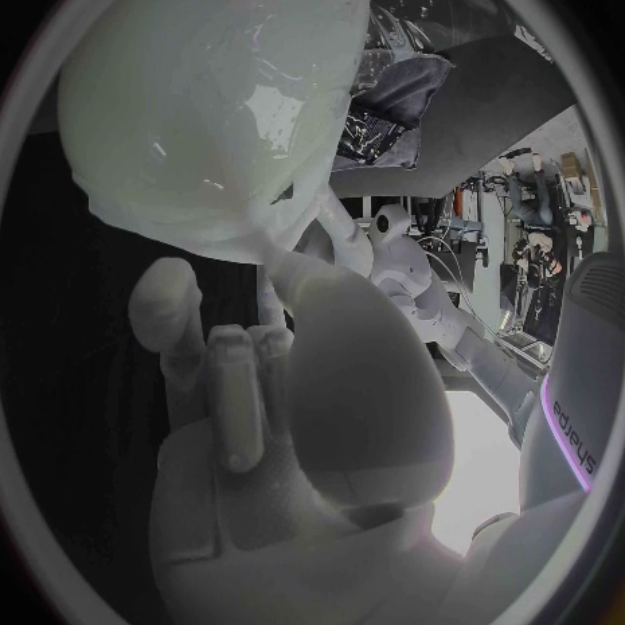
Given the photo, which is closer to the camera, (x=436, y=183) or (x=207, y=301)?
(x=436, y=183)

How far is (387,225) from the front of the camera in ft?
0.68

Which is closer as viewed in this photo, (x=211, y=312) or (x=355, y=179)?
(x=355, y=179)

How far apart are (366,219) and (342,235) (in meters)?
1.27

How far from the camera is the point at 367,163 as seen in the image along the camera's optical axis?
29.7cm

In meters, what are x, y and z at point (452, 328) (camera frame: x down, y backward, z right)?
(0.028, -0.309, 0.287)

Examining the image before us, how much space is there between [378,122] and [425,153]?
6.52 inches

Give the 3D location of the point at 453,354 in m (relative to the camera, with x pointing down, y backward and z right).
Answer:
(0.083, -0.362, 0.345)

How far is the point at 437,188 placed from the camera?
16.88 inches

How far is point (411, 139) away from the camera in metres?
0.24

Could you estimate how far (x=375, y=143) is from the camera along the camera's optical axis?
237mm

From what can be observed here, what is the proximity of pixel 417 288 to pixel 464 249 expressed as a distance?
1.38m

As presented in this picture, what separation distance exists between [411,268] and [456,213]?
5.106 ft

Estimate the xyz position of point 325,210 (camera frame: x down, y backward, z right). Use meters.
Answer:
(-0.069, -0.144, 0.012)

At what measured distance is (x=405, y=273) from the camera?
220 millimetres

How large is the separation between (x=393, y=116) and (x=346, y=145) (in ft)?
0.31

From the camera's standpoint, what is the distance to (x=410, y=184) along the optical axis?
17.17 inches

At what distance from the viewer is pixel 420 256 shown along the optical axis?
0.749 feet

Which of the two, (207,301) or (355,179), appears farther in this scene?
(207,301)

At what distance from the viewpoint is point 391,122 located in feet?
0.61

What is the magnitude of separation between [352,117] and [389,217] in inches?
5.06
